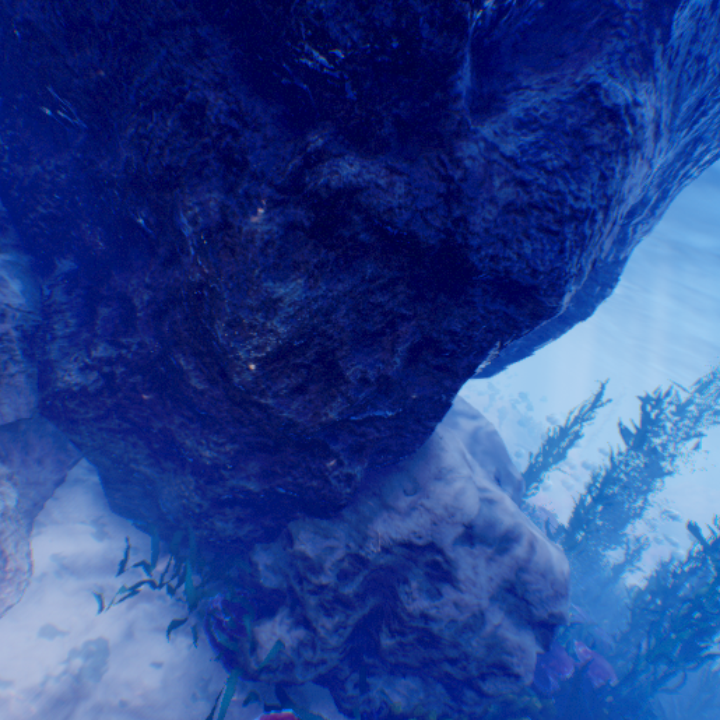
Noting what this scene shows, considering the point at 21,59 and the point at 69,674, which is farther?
the point at 69,674

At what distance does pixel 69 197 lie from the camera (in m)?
4.50

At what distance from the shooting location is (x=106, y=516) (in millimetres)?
5704

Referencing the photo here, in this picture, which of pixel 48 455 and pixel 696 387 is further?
pixel 696 387

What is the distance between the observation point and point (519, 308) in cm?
404

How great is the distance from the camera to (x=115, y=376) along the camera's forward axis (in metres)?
4.56

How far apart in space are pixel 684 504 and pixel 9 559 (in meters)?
39.0

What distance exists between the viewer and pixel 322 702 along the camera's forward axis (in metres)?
5.36

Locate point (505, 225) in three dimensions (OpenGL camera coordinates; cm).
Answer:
(116, 108, -350)

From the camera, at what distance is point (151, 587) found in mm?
5249

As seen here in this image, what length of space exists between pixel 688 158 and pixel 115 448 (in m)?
8.13

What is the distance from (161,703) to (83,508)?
7.94 ft

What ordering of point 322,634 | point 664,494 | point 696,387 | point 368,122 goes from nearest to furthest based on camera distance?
point 368,122 < point 322,634 < point 696,387 < point 664,494

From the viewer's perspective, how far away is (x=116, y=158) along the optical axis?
13.2ft

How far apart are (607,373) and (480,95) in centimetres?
6291

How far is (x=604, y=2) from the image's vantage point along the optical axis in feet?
11.8

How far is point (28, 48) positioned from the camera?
11.7 ft

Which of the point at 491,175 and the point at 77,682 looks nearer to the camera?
the point at 491,175

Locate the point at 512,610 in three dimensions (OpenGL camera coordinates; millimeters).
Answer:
(1855, -3023, -5474)

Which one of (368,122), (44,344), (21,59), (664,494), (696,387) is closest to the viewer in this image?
(368,122)

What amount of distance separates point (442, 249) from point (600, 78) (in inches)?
76.4

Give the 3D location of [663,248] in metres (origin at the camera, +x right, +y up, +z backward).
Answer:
(12.97, 4.80, -18.56)

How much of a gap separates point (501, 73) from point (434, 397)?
3.05m
